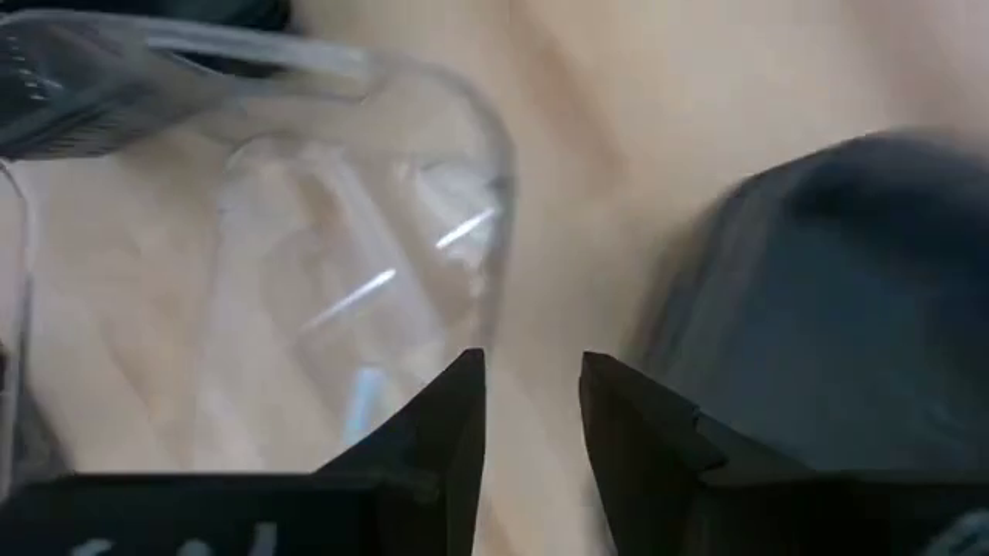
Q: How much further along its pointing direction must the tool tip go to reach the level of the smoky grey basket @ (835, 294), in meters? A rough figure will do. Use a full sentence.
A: In the gripper's forward direction, the gap from the tips to the smoky grey basket @ (835, 294) measures 0.10 m.
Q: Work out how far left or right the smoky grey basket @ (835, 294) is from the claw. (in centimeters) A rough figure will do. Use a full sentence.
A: Taken left-right from the claw, the smoky grey basket @ (835, 294) is located 14 cm right.
